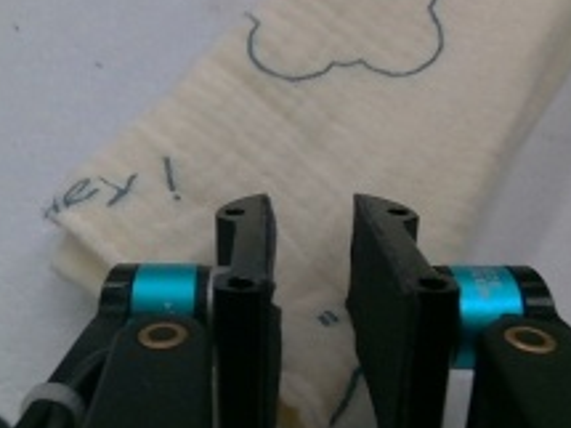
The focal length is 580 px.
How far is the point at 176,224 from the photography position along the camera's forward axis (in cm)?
11.2

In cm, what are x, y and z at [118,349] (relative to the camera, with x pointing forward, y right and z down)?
(6.6, -2.0, 1.6)

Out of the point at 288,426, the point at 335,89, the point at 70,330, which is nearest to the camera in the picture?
the point at 288,426

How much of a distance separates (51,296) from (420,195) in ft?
0.263

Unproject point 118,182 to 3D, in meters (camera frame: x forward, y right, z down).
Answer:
(0.118, -0.035, -0.007)

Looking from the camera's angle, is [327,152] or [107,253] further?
[327,152]

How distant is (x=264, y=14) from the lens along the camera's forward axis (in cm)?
15.1

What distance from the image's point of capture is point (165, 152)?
0.411 feet

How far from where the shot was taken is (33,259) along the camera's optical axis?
0.127 metres

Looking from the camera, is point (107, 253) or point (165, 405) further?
point (107, 253)

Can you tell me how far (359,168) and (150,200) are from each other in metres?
0.044

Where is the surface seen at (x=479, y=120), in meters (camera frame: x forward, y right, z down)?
(0.132, 0.043, -0.021)

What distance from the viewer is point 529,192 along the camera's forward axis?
0.444 feet

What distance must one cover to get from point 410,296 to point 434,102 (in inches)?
2.94

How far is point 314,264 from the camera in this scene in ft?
0.349

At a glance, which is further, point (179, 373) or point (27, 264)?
point (27, 264)

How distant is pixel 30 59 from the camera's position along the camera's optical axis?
15.9cm

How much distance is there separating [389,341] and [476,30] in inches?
4.06

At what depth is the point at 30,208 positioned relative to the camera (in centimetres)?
13.3

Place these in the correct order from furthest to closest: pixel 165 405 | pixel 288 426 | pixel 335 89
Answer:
pixel 335 89 > pixel 288 426 > pixel 165 405

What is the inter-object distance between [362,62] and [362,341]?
0.078 metres

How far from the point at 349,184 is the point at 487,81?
0.155 feet

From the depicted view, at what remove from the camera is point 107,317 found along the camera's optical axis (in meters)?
0.079
